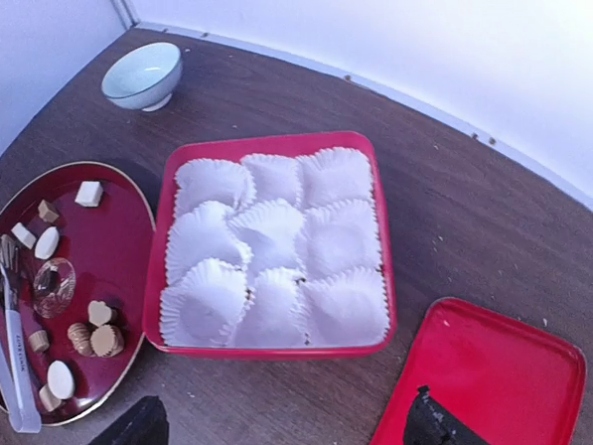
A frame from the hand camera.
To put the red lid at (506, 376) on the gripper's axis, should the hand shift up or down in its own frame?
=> down
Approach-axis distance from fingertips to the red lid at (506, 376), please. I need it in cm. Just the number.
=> 10.1
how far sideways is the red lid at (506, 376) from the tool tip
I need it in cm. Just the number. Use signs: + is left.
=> -19.6
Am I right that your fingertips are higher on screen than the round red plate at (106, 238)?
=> no
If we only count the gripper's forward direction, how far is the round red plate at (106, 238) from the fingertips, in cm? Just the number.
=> 23.8
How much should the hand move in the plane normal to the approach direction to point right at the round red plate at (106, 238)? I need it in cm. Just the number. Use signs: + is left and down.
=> [18.8, 4.8]
